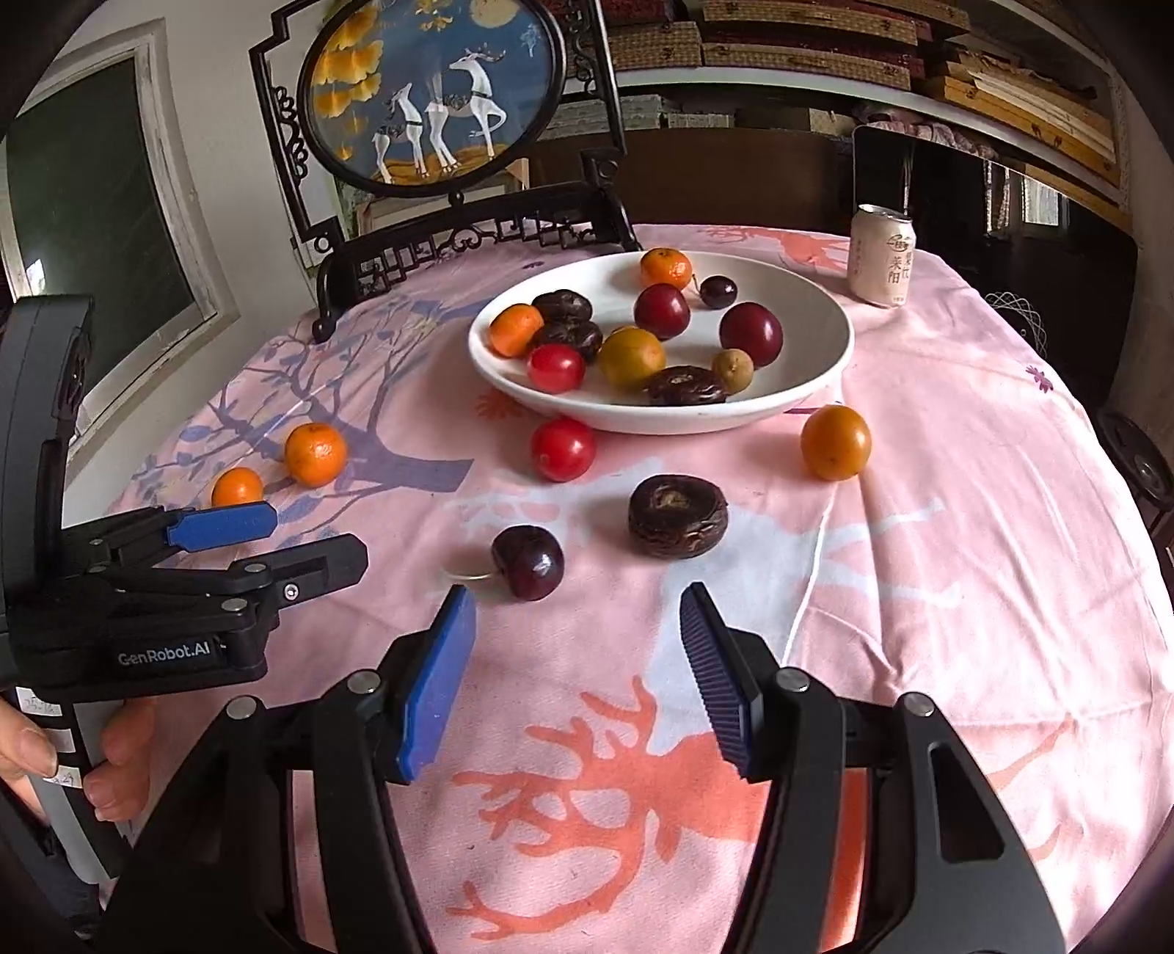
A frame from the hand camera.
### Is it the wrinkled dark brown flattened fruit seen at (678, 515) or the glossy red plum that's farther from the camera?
glossy red plum

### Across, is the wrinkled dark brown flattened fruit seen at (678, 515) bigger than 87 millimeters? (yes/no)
No

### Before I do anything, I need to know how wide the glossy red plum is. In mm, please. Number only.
32

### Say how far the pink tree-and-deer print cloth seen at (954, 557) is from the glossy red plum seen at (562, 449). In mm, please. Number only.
194

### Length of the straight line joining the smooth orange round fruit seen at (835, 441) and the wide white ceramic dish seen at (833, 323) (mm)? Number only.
120

